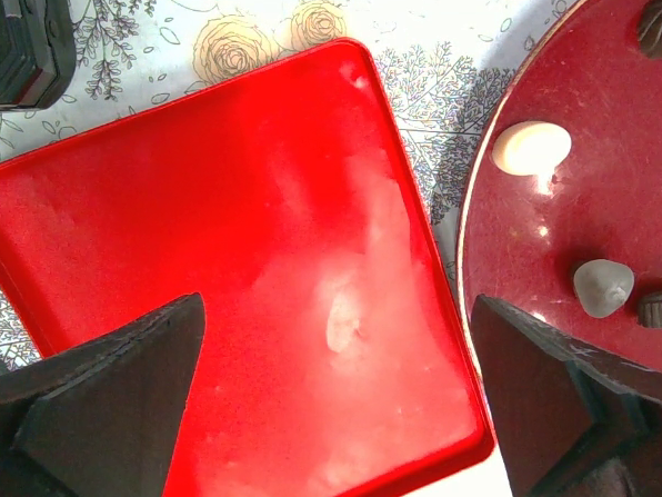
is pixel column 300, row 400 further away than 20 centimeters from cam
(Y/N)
Y.

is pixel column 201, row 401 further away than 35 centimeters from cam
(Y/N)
N.

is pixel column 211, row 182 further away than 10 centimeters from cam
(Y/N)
Y.

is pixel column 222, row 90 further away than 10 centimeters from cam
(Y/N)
Y.

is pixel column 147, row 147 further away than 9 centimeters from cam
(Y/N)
Y.

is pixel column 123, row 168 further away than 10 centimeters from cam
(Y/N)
Y.

